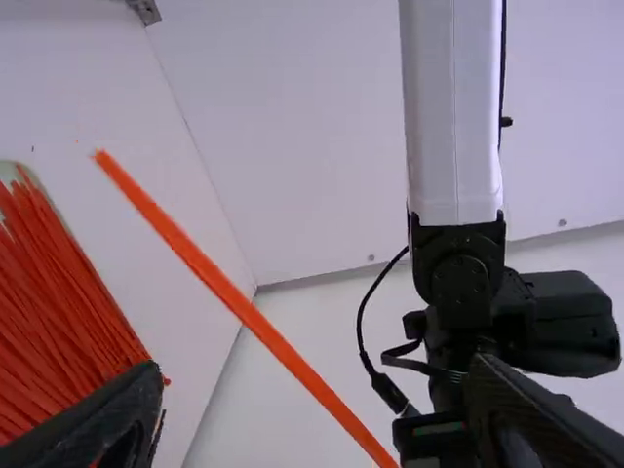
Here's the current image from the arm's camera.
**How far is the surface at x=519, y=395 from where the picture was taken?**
Around 7.1cm.

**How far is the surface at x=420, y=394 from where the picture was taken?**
Around 63.5cm.

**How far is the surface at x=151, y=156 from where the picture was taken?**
Around 66.3cm.

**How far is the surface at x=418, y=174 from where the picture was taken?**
Around 23.4cm.

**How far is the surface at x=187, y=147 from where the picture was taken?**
Around 78.5cm.

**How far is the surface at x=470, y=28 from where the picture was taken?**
Around 19.9cm.

